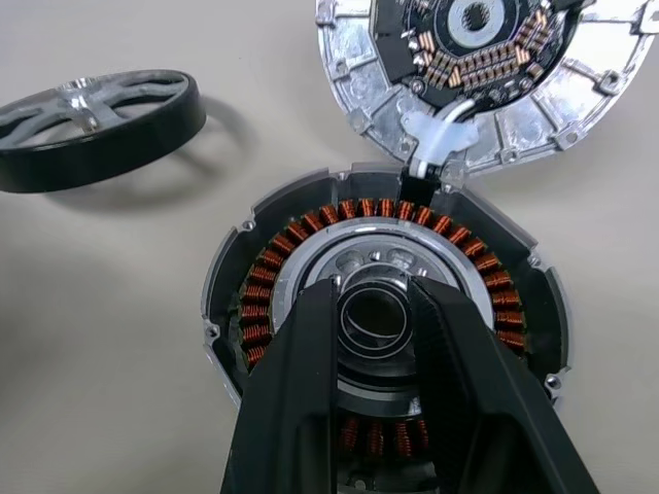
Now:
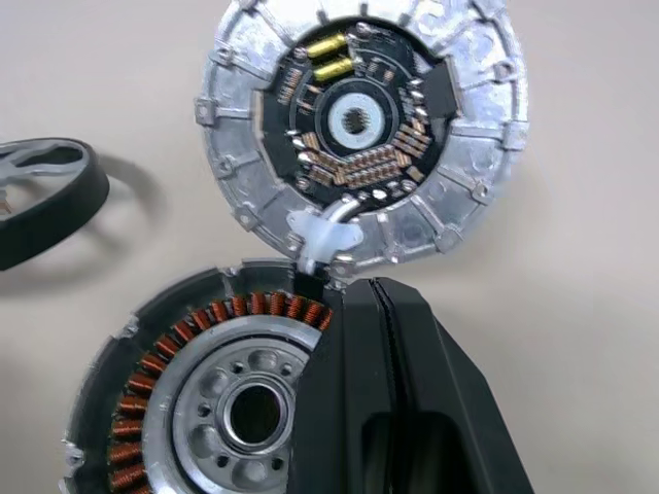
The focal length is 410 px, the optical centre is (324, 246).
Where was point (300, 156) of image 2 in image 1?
[415, 58]
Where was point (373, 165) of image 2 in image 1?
[491, 63]
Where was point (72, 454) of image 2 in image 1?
[209, 327]
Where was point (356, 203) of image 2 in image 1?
[472, 103]
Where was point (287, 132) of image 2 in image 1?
[403, 32]
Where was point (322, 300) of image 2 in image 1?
[431, 205]
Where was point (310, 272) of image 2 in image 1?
[422, 175]
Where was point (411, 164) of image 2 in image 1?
[532, 60]
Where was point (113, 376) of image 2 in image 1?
[237, 265]
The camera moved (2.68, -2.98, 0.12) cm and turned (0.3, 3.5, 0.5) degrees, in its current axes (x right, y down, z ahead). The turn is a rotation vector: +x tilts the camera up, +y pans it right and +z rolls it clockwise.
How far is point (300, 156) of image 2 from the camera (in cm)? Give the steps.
Same point in image 1: (415, 58)
Lens distortion: small
Corrected for the turn = (415, 58) rotated by (-0.3, -3.5, -0.5) degrees = (387, 62)
Disparity in y = 62 - 156 = -94 px
Pixels from centre = 62 - 246 = -184 px
Depth = (focal length * move down - pixels from centre * move ahead) / disparity = (410 * (-2.98) - (-184) * 0.12) / (-94) = (-1221.8 - (-22.08)) / (-94) = -1199.72 / (-94) = 12.8 cm
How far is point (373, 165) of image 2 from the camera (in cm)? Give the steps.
Same point in image 1: (491, 63)
Lens distortion: small
Corrected for the turn = (491, 63) rotated by (-0.3, -3.5, -0.5) degrees = (461, 68)
Disparity in y = 68 - 165 = -97 px
Pixels from centre = 68 - 246 = -178 px
Depth = (focal length * move down - pixels from centre * move ahead) / disparity = (410 * (-2.98) - (-178) * 0.12) / (-97) = (-1221.8 - (-21.36)) / (-97) = -1200.44 / (-97) = 12.4 cm
